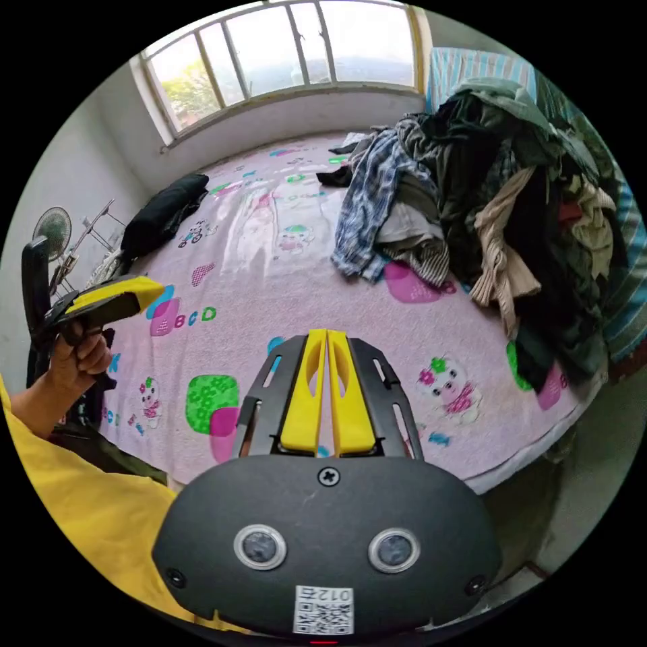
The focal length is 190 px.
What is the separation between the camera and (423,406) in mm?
267

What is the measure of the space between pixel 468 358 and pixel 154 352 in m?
0.691

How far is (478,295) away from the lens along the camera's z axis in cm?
31.3

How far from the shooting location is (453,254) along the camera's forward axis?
34.5 centimetres

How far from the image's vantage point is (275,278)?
400 mm

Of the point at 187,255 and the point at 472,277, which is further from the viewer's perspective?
the point at 187,255

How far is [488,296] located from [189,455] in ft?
2.222

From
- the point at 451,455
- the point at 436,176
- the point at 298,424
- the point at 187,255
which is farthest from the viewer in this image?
the point at 187,255

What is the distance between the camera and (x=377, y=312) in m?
0.346

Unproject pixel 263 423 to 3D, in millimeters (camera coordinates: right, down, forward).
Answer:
(-22, 35, 63)

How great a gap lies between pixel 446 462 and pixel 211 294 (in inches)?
23.04

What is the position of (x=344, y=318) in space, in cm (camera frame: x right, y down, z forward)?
(3.9, -2.0, 34.6)

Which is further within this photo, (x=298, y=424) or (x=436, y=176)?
(x=436, y=176)

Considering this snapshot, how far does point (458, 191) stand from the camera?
27.6 cm

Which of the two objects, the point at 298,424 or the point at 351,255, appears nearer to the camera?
the point at 298,424

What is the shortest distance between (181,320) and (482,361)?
66.0cm

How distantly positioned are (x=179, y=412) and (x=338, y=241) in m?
0.512

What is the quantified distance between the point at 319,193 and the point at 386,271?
0.409 meters

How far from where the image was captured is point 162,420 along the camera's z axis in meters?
0.284

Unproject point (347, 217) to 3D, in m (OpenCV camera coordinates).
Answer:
(0.062, -0.278, 0.421)

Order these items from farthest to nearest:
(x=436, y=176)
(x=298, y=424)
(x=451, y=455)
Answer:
(x=436, y=176), (x=451, y=455), (x=298, y=424)

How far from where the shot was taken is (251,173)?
753mm

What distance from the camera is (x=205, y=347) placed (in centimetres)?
34.8
